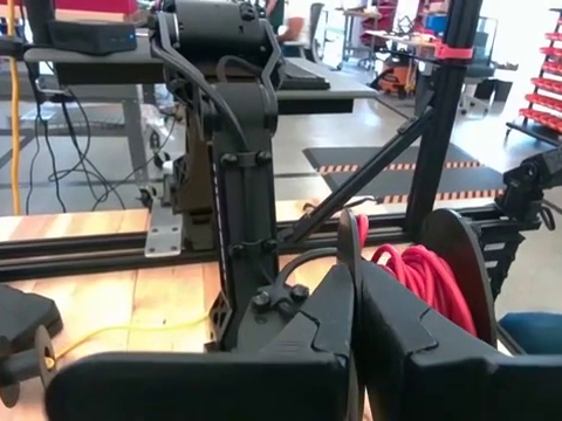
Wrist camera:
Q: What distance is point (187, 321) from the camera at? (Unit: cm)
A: 48.3
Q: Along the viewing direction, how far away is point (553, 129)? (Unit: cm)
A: 340.0
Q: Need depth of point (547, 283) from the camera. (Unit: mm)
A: 1684
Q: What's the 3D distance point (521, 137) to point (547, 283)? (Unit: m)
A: 2.453
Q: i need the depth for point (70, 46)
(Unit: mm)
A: 769
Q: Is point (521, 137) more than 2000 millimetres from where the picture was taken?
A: Yes
